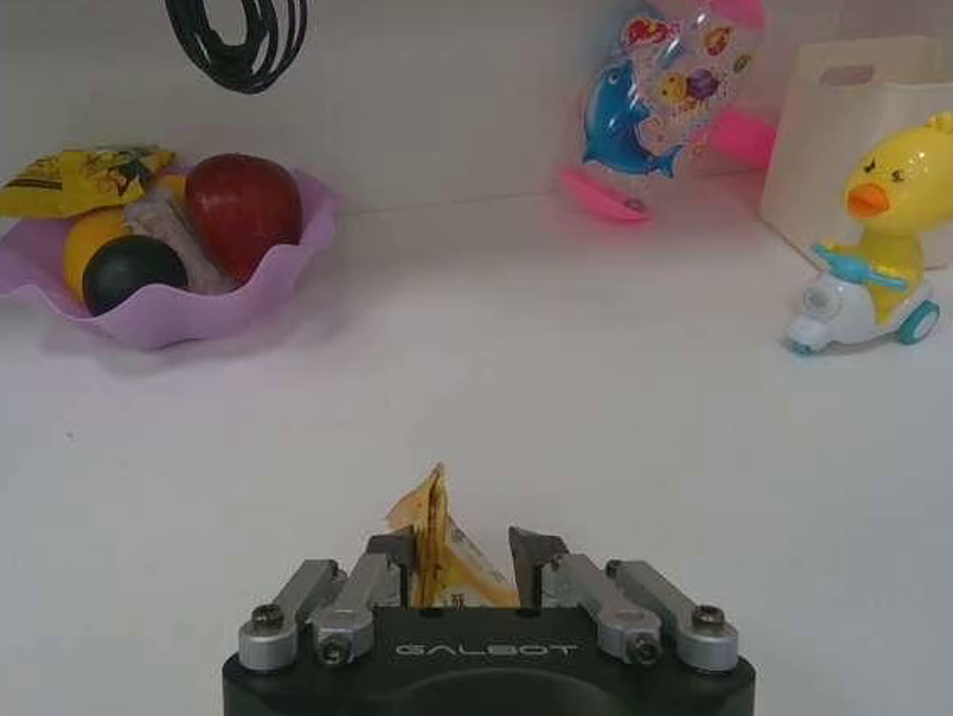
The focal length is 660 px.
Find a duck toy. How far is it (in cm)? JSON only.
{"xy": [908, 187], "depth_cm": 32.0}
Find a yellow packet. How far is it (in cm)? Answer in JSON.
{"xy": [74, 182], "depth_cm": 42.9}
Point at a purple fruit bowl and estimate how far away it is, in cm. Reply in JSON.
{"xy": [157, 317], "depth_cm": 37.3}
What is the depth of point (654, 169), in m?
0.467
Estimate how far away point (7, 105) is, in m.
0.471
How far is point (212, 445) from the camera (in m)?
0.341
